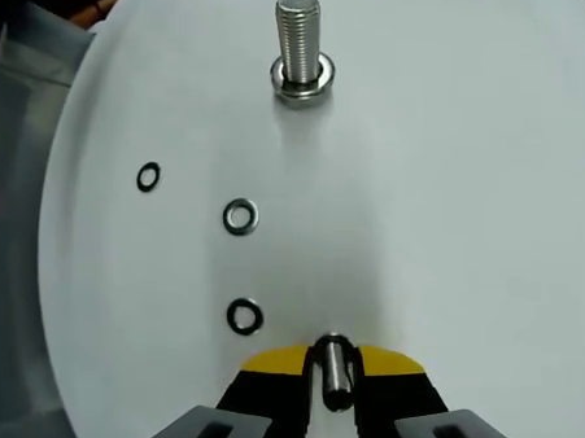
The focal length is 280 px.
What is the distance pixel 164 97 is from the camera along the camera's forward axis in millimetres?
165

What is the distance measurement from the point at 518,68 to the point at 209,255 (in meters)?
0.275

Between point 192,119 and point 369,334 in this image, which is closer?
point 369,334

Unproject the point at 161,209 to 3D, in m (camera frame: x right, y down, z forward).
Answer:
(-0.076, -0.006, 0.147)

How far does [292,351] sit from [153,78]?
0.668 feet

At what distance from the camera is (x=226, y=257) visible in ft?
0.453

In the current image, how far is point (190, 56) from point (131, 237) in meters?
0.135

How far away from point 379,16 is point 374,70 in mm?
67

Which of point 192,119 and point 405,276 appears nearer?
point 405,276

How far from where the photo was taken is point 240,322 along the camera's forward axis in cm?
13.1

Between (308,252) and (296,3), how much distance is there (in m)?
0.116

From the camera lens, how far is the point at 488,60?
151mm

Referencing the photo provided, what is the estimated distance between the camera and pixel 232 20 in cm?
17.6

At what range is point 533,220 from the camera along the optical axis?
12.4cm

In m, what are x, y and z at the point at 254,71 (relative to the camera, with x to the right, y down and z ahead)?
(-0.026, -0.096, 0.161)

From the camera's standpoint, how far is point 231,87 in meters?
0.160

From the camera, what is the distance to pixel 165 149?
155mm

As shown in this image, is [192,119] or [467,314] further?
[192,119]

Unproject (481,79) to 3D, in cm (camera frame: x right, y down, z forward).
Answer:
(13.4, -10.5, 14.7)

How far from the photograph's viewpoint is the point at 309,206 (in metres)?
0.139

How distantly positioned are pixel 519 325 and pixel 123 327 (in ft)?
0.782
